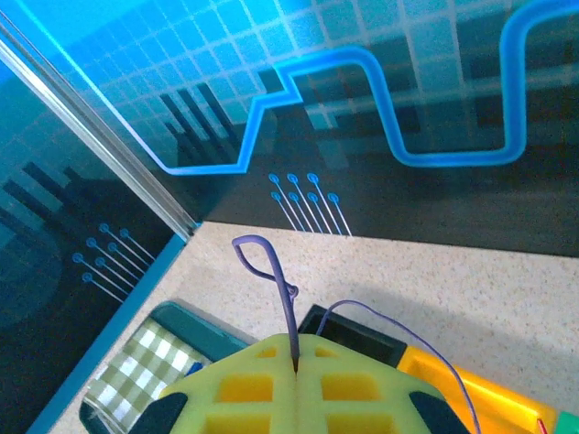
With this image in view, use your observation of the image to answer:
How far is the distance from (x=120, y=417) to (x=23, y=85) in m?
0.553

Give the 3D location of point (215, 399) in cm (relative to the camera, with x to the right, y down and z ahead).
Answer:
(-1.3, 3.3, 6.4)

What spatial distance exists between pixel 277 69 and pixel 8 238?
1.715 ft

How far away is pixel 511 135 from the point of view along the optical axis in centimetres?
33.3

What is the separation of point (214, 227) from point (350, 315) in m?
0.390

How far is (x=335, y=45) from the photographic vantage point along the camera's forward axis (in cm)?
34.8

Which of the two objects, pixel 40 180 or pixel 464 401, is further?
pixel 40 180

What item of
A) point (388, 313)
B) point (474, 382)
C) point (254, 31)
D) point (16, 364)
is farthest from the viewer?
point (16, 364)

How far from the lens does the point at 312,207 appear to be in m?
0.570

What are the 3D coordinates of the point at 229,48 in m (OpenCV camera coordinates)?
(-0.068, -0.192, 0.408)

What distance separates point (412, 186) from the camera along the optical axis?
0.438 meters

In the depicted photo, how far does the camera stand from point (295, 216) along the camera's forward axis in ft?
2.016

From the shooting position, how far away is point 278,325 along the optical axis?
523mm

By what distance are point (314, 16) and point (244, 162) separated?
0.878ft

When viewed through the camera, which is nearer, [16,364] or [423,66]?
[423,66]

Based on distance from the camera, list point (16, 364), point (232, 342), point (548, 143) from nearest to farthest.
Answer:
point (548, 143) → point (232, 342) → point (16, 364)

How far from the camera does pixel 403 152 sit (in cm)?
40.7

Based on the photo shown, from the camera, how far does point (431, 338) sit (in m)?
0.414

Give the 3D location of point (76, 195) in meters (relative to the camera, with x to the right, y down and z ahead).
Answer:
(-0.395, -0.040, 0.664)

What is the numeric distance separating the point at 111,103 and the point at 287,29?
1.284ft

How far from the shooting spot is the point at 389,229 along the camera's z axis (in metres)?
0.521

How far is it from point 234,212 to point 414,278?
14.62 inches

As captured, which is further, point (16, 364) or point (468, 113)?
point (16, 364)
